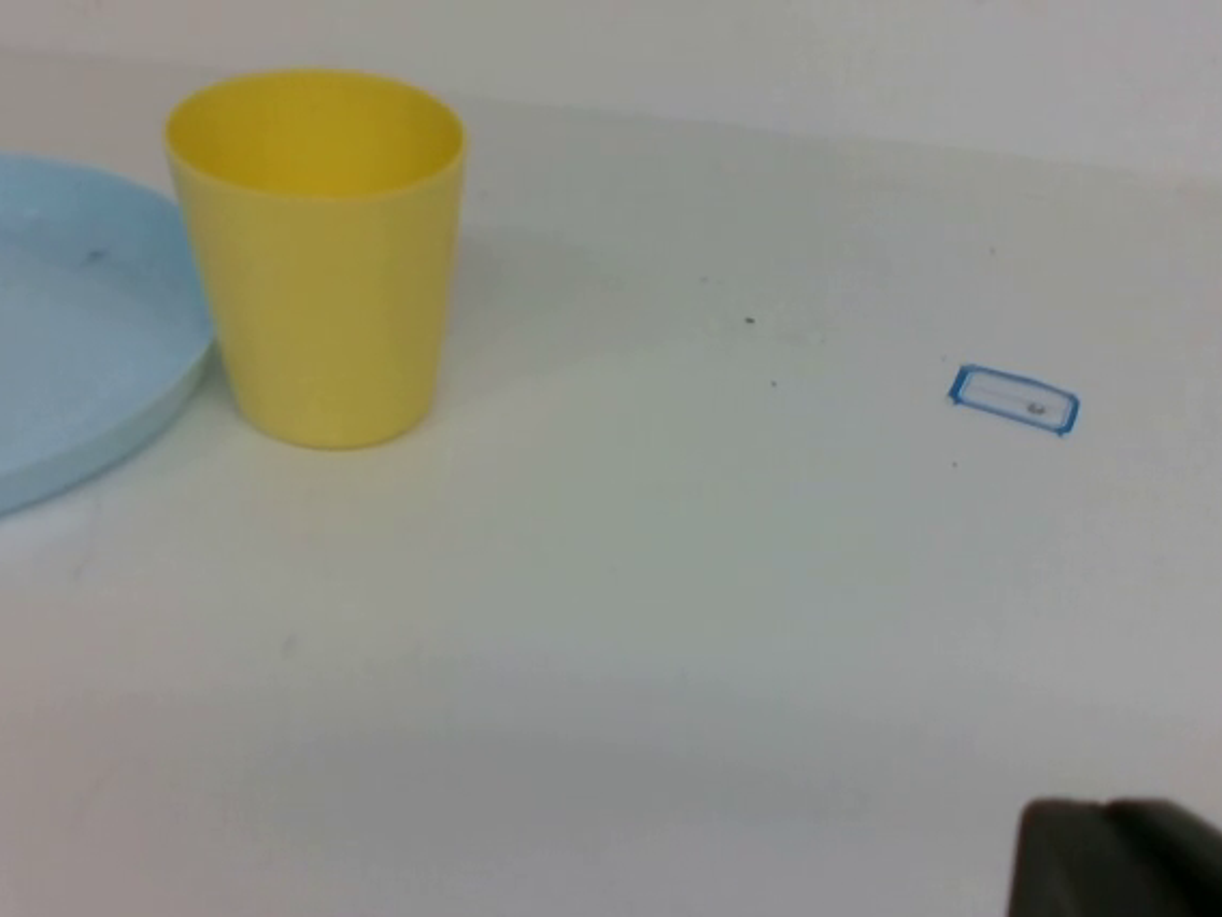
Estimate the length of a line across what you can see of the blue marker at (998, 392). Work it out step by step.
True size ≈ 3.9 cm
Endpoints: (955, 380), (1076, 416)
Size in the image = √((1076 - 955)² + (416 - 380)²) = 126 px
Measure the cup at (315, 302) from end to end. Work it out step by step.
True size ≈ 10.8 cm
Endpoints: (315, 69), (315, 448)
Size in the image = 448 - 69 = 379 px
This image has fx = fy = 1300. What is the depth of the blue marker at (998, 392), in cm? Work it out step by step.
Distance = focal length · true size / size in the image = 1300 · 3.9 / 126 = 40.2 cm
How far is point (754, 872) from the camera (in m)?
0.284
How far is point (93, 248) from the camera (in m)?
0.441
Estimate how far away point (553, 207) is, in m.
0.489
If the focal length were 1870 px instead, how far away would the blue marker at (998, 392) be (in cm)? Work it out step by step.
Distance = focal length · true size / size in the image = 1870 · 3.9 / 126 = 57.9 cm
